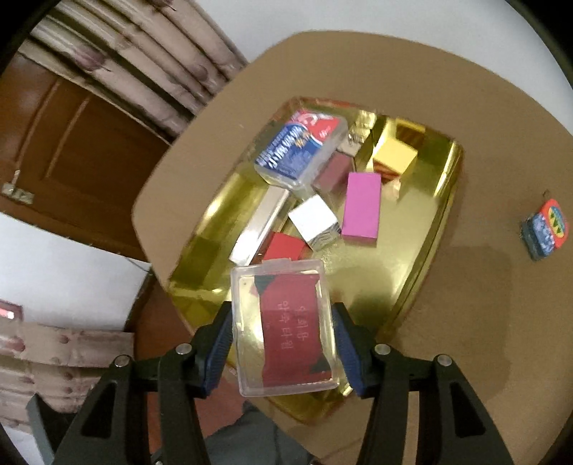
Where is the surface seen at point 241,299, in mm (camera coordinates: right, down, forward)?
(-23, 29, 112)

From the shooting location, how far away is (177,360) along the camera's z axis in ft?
0.217

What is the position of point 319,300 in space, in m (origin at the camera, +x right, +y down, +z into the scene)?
(0.018, 0.030, 0.112)

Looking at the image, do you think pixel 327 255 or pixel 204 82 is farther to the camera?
pixel 204 82

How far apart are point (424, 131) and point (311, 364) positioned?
0.774 ft

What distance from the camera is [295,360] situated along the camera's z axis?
0.102 metres

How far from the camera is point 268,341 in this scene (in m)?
0.105

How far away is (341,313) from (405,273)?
13.2 centimetres

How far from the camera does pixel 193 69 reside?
1.922 feet

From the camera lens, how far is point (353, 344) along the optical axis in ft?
0.263

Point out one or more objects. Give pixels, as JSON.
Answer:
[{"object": "clear plastic card case", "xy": [283, 326]}]

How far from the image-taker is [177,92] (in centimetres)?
61.5

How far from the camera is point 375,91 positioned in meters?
0.232

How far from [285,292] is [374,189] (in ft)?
0.529

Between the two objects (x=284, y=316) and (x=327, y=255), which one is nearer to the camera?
(x=284, y=316)

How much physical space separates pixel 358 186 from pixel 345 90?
0.162 metres

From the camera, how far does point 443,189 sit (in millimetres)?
194

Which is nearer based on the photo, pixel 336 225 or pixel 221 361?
pixel 221 361
